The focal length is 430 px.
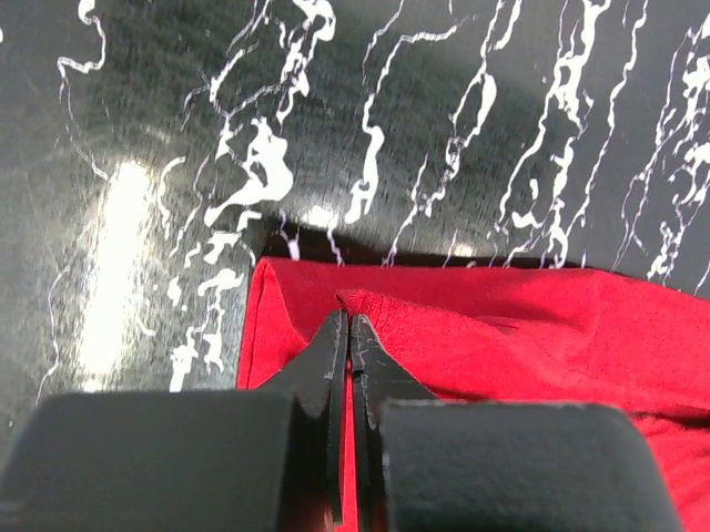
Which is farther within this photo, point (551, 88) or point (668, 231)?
point (668, 231)

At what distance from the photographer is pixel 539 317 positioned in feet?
0.884

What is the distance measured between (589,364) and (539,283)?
0.226 feet

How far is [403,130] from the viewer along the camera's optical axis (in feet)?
0.776

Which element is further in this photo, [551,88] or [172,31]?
[551,88]

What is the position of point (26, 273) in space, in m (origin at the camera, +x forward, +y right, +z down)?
(0.201, -0.156, 0.001)

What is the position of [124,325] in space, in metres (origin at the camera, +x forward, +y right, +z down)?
(0.220, -0.119, 0.028)

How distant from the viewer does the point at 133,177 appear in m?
0.204

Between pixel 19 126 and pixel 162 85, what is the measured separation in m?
0.063

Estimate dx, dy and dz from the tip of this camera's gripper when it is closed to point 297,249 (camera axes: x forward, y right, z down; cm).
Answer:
(8.7, -3.0, -3.0)

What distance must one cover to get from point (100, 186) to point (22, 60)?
58 millimetres

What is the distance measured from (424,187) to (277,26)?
0.112 m

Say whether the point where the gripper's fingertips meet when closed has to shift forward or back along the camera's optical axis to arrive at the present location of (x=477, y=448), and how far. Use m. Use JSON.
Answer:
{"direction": "back", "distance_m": 0.109}

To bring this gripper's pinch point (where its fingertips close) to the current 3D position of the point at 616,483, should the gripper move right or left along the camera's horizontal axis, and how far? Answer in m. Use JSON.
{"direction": "right", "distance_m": 0.020}

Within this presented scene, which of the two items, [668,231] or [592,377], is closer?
[592,377]

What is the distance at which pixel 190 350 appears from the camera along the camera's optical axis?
9.17 inches

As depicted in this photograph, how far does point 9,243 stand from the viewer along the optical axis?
19.6cm

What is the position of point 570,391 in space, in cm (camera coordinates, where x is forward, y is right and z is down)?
(28.0, 13.9, 7.9)

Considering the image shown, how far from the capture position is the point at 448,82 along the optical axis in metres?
0.237

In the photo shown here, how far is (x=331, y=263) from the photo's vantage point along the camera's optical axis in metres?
0.243

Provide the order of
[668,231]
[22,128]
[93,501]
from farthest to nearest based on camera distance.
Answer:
1. [668,231]
2. [22,128]
3. [93,501]

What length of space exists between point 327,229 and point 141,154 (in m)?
0.098

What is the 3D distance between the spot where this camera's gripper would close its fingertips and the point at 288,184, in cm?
10.5

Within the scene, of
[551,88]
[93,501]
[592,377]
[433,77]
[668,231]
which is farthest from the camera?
[668,231]

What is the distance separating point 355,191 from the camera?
23.7cm

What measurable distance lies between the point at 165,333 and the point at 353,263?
107 mm

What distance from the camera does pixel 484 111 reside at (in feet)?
0.811
